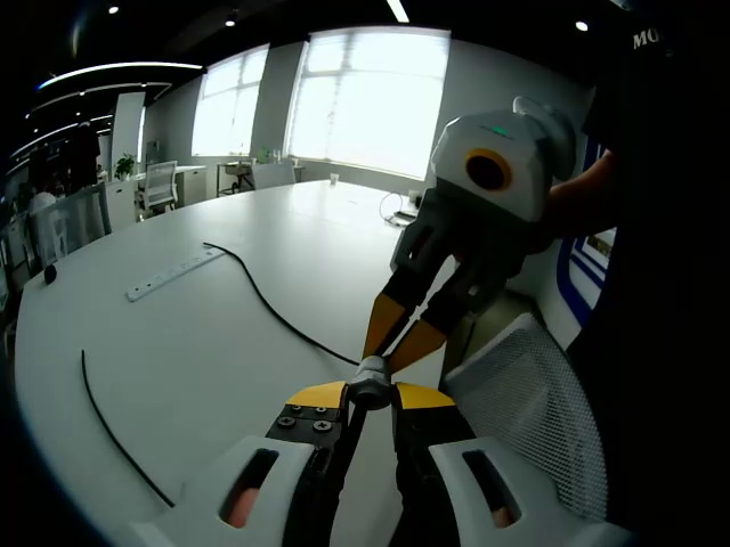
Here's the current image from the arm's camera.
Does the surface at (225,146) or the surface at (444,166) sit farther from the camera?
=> the surface at (225,146)
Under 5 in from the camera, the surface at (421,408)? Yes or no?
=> yes
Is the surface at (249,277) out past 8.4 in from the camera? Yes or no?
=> yes
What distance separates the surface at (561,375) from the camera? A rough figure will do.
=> 7 in
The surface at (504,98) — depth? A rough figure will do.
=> 63 in
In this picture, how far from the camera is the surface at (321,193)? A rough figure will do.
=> 56 in
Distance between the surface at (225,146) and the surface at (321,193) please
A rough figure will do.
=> 123 in
